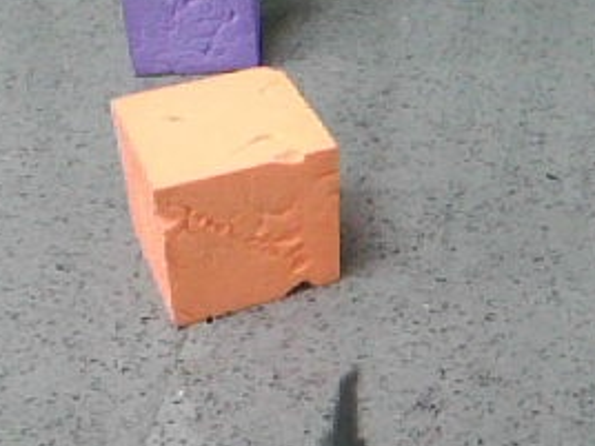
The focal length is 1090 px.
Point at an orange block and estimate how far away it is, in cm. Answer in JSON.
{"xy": [227, 156], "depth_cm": 35.2}
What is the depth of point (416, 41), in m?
0.526
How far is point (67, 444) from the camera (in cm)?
33.9
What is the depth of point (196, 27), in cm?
49.5
